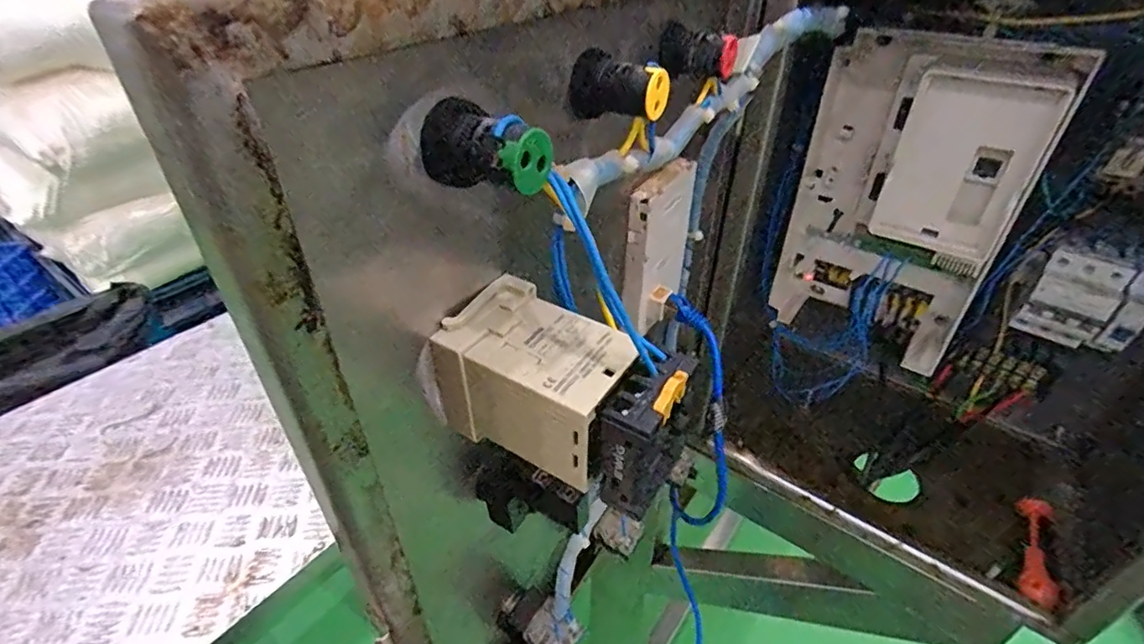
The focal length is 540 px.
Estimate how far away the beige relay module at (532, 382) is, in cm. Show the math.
Edges: (428, 338), (595, 416)
True span: about 7.5 cm
Span in pixels = sqrt((595 - 428)^2 + (416 - 338)^2) = 184 px
Depth = focal length * true span / span in pixels = 540 * 7.5 / 184 = 22.0 cm
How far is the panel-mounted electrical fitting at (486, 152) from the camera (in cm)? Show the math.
Edges: (420, 129), (549, 174)
True span: about 4.4 cm
Span in pixels = sqrt((549 - 420)^2 + (174 - 129)^2) = 137 px
Depth = focal length * true span / span in pixels = 540 * 4.4 / 137 = 17.3 cm
